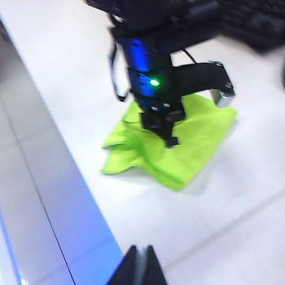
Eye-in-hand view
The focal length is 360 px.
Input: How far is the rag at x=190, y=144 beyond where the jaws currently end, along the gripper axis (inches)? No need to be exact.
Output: 14 inches.
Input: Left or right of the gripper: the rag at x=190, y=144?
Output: Right.
